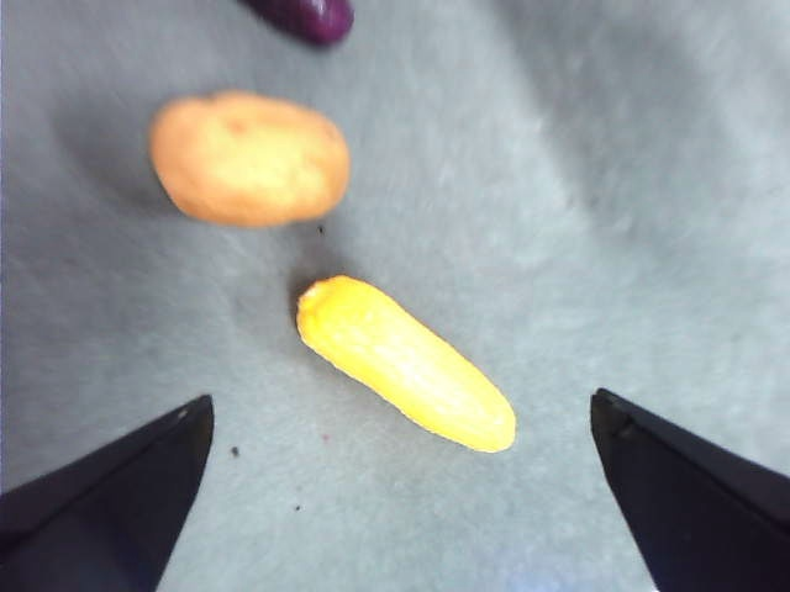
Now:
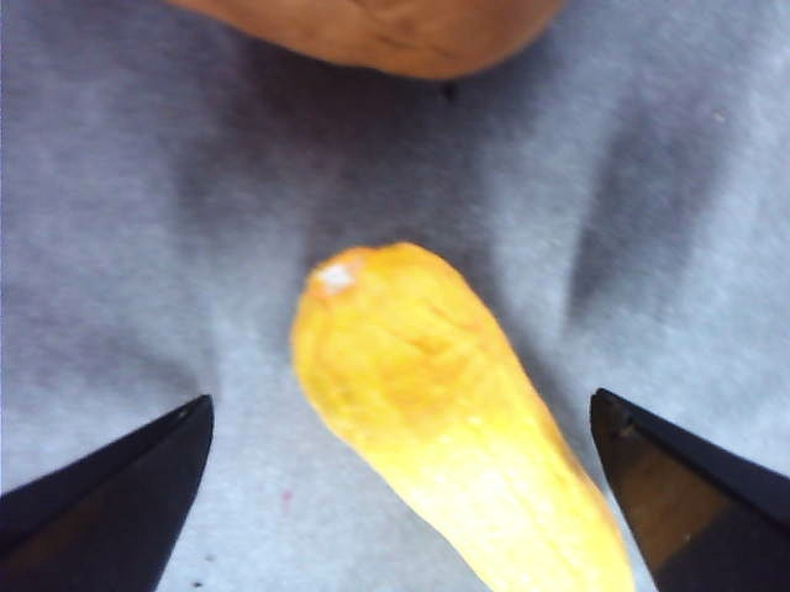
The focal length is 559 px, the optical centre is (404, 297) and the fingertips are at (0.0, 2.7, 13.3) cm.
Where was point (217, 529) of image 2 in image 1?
[298, 469]
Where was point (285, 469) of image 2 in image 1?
[319, 422]
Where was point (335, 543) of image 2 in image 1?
[361, 459]
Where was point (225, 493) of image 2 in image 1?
[295, 445]
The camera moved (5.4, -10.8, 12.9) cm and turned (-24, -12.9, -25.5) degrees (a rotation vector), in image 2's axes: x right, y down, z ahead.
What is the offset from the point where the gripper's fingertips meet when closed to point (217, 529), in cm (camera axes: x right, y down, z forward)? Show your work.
Same point in image 1: (298, 469)
Lens distortion: small
With the camera's turn undone = (298, 469) rotated by (24, 12.9, 25.5) degrees = (414, 203)
Disparity in y = 203 - 529 = -326 px
Pixels from centre = 203 - 297 = -94 px
Depth = (focal length * move down - pixels from centre * move ahead) / disparity = (559 * (-10.8) - (-94) * 12.9) / (-326) = (-6037.2 - (-1212.6)) / (-326) = -4824.6 / (-326) = 14.8 cm
Right of the camera = (x - centre x) * depth / focal length = (217 - 404) * 14.8 / 559 = -5.0 cm
Down from the camera = (y - centre y) * depth / focal length = (529 - 297) * 14.8 / 559 = 6.1 cm
From the fingertips = (right, down, depth) - fingertips = (-5.0, 6.1, 14.8) - (0.0, 2.7, 13.3) = (-5.0, 3.4, 1.5) cm
If I closed now, would that point be between the fingertips? no
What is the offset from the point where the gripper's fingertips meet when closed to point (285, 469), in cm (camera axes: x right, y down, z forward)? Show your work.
Same point in image 1: (319, 422)
Lens distortion: small
With the camera's turn undone = (319, 422) rotated by (24, 12.9, 25.5) degrees = (450, 170)
Disparity in y = 170 - 469 = -299 px
Pixels from centre = 170 - 297 = -127 px
Depth = (focal length * move down - pixels from centre * move ahead) / disparity = (559 * (-10.8) - (-127) * 12.9) / (-299) = (-6037.2 - (-1638.3)) / (-299) = -4398.9 / (-299) = 14.7 cm
Right of the camera = (x - centre x) * depth / focal length = (285 - 404) * 14.7 / 559 = -3.1 cm
Down from the camera = (y - centre y) * depth / focal length = (469 - 297) * 14.7 / 559 = 4.5 cm
From the fingertips = (right, down, depth) - fingertips = (-3.1, 4.5, 14.7) - (0.0, 2.7, 13.3) = (-3.1, 1.8, 1.4) cm
If I closed now, would that point be between the fingertips? no
